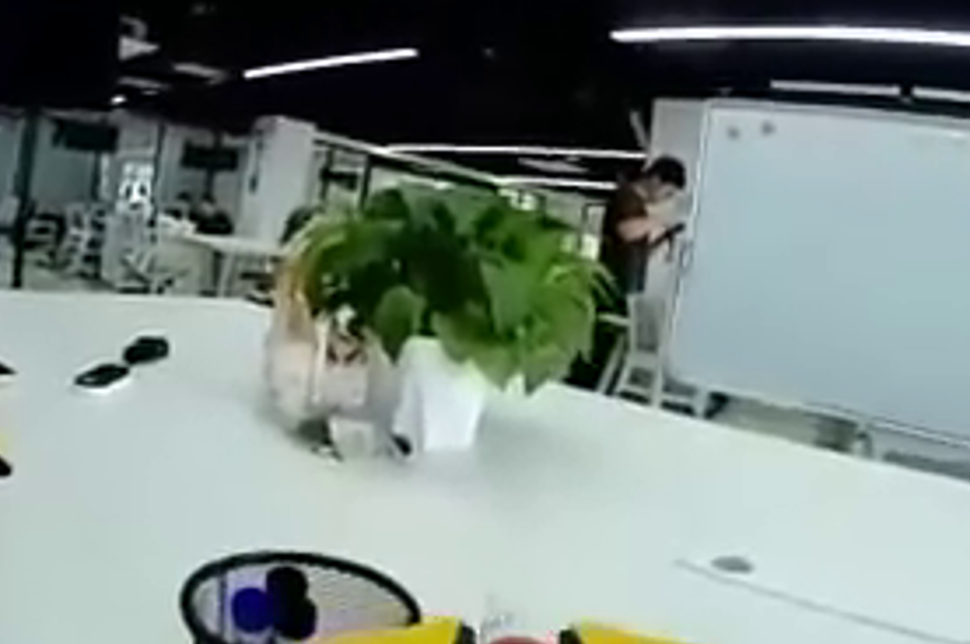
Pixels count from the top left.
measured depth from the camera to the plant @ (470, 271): 77 cm.
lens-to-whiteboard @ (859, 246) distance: 129 cm.
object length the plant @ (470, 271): 36 cm.
